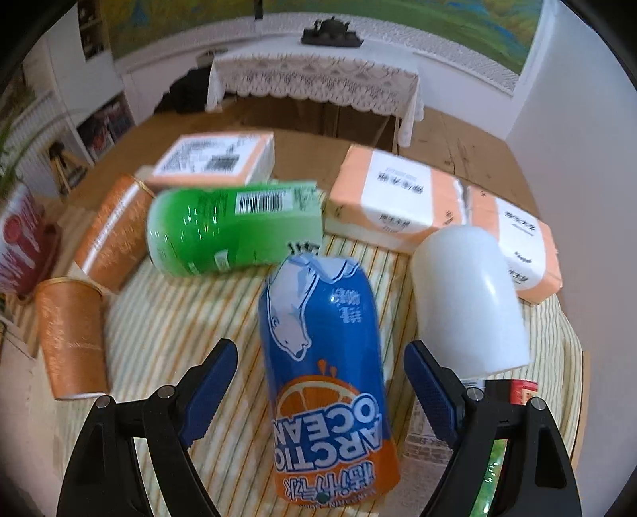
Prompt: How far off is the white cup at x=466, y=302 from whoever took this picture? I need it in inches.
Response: 5

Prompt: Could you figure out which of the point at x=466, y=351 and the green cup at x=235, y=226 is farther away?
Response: green cup at x=235, y=226

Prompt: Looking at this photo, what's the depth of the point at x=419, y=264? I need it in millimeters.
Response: 162

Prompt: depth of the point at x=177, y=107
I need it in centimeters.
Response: 93

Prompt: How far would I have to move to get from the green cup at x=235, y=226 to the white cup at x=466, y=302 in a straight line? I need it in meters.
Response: 0.14

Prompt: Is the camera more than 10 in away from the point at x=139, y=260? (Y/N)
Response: N

